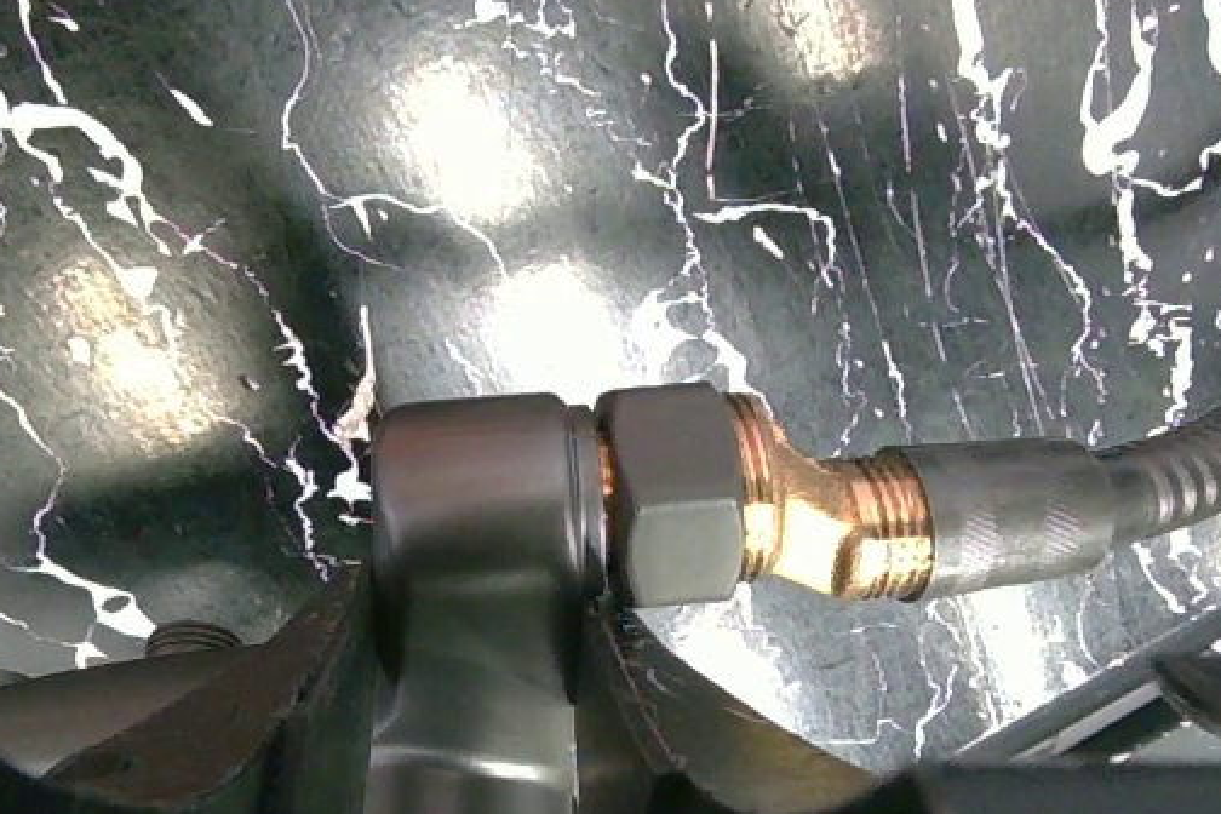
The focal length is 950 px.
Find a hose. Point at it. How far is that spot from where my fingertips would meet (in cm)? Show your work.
Where the fingertips would meet: pixel (473, 589), depth ≈ 14.9 cm
Hose: pixel (1173, 480), depth ≈ 13.1 cm
Ahead = object depth − fingertip depth = 13.1 − 14.9 = -1.8 cm
Right of the fingertips ≈ 9.8 cm
Down from the fingertips ≈ -1.7 cm
Total distance = √(ahead² + right² + down²) = √((-1.8)² + 9.8² + (-1.7)²) = 10.1 cm
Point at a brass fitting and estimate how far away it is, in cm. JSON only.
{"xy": [839, 529], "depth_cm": 11.9}
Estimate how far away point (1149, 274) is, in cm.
26.5
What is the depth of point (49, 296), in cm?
20.7
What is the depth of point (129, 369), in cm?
21.6
